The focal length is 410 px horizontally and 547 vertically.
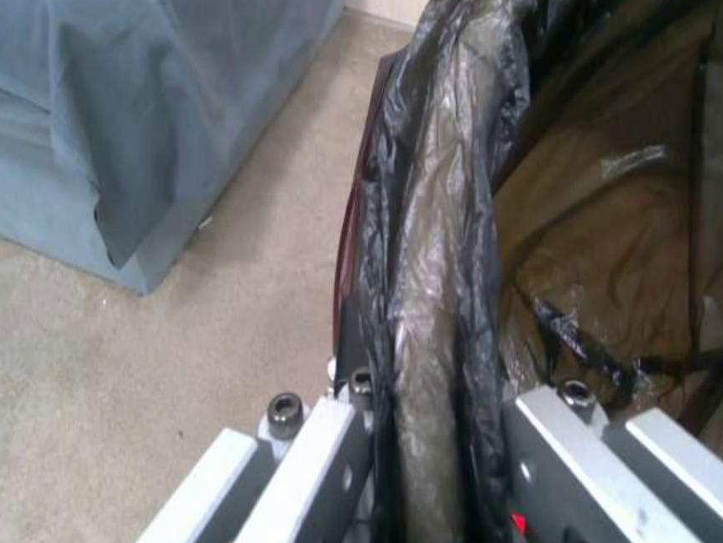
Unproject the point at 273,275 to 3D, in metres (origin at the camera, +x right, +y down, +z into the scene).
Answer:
(-0.118, 0.004, 0.553)

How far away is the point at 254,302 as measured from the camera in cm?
52.8

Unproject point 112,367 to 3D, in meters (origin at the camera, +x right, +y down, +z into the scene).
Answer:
(-0.273, 0.080, 0.453)

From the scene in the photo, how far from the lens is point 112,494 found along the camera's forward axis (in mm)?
392

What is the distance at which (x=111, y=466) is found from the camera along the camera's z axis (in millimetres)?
404

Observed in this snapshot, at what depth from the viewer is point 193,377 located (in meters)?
0.466

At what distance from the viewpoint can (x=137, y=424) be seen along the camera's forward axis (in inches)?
16.88

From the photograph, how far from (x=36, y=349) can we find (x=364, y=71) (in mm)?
658

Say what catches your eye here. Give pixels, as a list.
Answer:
- dark liner (435, 241)

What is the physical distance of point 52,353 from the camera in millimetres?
449

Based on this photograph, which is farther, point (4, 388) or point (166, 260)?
point (166, 260)

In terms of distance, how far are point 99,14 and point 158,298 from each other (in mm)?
275

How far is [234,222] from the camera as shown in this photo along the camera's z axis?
23.41 inches

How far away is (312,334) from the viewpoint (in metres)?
0.518

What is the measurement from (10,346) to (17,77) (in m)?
0.259

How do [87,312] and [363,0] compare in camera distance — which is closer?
[87,312]

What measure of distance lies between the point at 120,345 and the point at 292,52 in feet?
1.295

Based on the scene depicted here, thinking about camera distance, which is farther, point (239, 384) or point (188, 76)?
point (239, 384)
